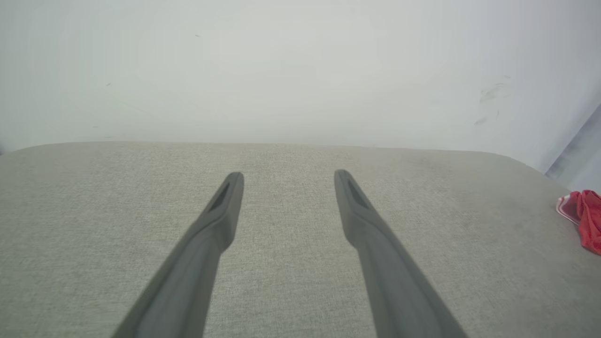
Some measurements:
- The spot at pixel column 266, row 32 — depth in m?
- The spot at pixel column 266, row 32 sits about 0.518 meters away.
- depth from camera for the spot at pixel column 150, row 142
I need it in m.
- It's roughly 0.418 meters from the lens.
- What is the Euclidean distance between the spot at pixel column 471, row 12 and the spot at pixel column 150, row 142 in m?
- 0.795 meters or so.
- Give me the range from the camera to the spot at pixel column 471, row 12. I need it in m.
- The spot at pixel column 471, row 12 sits about 0.562 meters away.
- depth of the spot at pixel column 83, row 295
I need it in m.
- About 0.180 meters.
